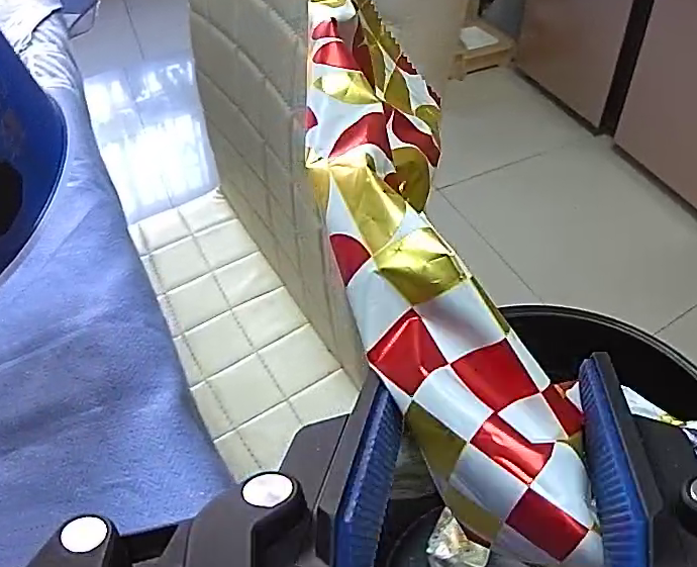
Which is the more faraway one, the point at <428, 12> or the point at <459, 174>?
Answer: point at <459, 174>
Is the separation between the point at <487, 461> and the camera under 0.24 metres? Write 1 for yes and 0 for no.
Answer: 1
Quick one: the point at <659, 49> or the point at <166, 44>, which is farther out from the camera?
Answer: point at <166, 44>
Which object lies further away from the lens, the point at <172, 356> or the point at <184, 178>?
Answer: point at <184, 178>
